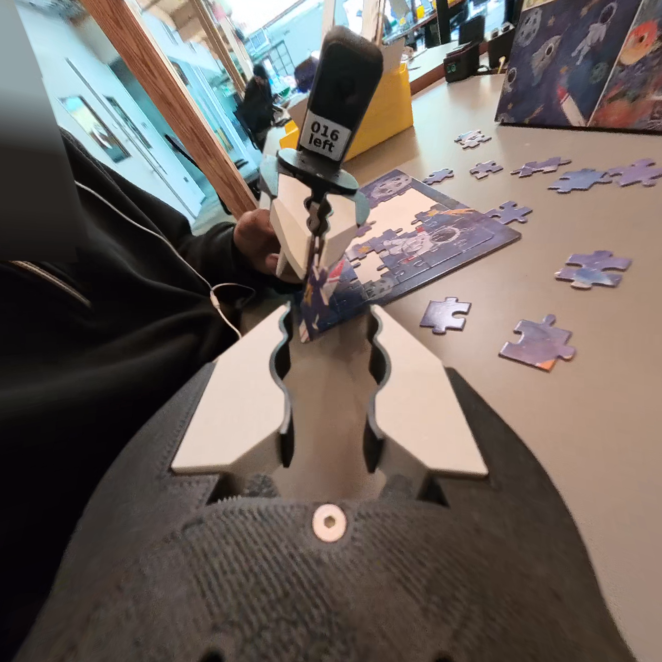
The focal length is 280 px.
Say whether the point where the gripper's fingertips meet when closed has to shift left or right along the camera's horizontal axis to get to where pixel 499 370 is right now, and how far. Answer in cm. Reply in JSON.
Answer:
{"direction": "right", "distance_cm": 10.3}

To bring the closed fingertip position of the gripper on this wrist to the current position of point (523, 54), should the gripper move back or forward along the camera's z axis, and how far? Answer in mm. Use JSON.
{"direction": "forward", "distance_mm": 198}

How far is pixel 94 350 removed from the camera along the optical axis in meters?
0.226

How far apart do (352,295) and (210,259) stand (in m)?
0.190

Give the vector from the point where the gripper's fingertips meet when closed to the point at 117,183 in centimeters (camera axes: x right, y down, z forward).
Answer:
(-26.5, -16.8, 19.2)

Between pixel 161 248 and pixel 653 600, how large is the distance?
17.06 inches

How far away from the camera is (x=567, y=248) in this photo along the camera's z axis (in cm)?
21.0

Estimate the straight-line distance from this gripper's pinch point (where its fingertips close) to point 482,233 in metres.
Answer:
0.195

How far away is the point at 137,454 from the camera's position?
0.213 feet

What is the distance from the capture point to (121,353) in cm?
23.5

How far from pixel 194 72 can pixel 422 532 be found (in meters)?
6.975

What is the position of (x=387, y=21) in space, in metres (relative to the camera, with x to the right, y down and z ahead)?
(0.864, -4.774, 4.284)

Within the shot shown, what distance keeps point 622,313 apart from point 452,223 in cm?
17.4

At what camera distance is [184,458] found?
2.53 inches

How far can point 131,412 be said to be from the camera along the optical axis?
213mm

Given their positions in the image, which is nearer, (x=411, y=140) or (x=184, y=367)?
(x=184, y=367)

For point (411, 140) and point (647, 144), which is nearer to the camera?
point (647, 144)

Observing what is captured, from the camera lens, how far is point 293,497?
0.174 m

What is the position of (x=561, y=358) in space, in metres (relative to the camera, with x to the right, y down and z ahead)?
(0.133, 0.016, 0.160)

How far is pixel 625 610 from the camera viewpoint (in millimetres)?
97

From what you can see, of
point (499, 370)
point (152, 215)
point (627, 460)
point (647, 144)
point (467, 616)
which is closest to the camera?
point (467, 616)

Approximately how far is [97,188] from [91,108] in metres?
5.346

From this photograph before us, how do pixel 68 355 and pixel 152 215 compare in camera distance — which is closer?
pixel 68 355

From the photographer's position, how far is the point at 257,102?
9.531 ft

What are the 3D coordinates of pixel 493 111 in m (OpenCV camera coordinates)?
(0.265, -0.358, 0.454)

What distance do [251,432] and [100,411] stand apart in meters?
0.192

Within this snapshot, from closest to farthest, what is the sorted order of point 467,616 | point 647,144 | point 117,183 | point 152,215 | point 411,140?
point 467,616
point 647,144
point 117,183
point 152,215
point 411,140
